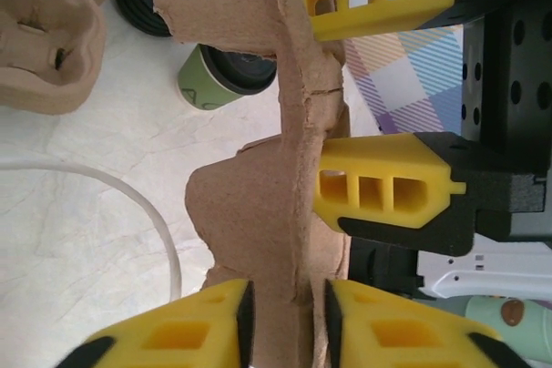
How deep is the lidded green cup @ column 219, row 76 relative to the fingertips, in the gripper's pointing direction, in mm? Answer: About 284 mm, forward only.
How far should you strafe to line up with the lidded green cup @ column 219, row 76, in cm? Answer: About 6.6 cm left, I think.
